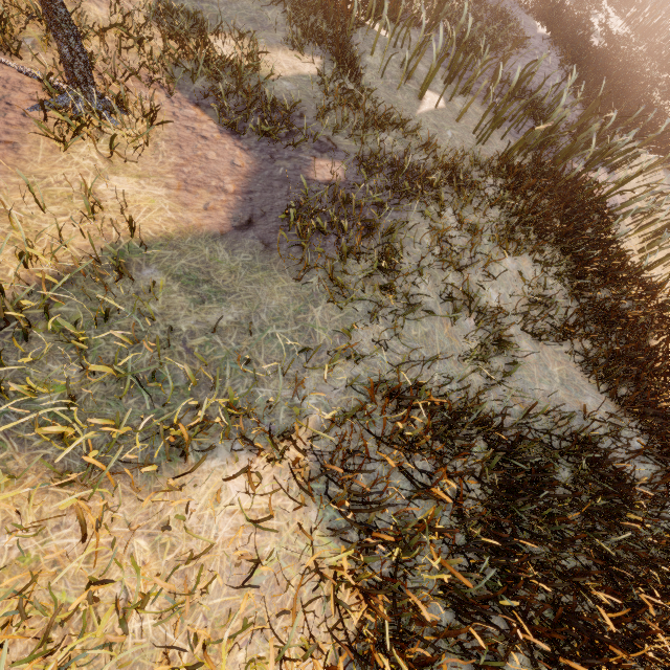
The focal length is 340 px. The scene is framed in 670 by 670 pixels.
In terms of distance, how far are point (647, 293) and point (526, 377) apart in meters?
4.34

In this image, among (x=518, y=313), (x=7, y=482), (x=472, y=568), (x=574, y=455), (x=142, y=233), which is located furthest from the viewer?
(x=518, y=313)

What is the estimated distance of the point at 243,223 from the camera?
4.07 meters

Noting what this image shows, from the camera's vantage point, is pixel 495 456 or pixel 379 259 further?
pixel 379 259

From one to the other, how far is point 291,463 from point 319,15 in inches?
342

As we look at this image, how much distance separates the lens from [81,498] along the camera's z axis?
211 centimetres

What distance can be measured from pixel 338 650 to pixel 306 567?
0.54 meters

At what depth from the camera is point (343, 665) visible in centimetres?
231

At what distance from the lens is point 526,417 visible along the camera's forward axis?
4098mm

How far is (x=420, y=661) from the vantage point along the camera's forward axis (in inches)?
102

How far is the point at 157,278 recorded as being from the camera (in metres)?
3.31

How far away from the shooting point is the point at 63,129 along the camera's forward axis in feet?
13.4

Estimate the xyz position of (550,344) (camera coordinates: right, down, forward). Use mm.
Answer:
(3537, 164, 5508)

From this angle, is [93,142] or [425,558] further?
[93,142]

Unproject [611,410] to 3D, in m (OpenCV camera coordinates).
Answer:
(4.25, 1.16, 5.14)

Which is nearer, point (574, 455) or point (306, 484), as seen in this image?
point (306, 484)

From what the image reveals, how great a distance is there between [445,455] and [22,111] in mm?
6409

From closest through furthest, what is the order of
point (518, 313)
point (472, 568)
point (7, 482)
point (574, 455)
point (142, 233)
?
point (7, 482)
point (472, 568)
point (142, 233)
point (574, 455)
point (518, 313)

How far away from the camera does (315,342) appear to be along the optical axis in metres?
3.49

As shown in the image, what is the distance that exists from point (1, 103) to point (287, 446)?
5328mm

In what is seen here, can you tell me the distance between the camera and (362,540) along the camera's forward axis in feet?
8.36

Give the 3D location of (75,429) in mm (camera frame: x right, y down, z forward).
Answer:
(-1789, 654, 2312)

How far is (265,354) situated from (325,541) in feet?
5.44
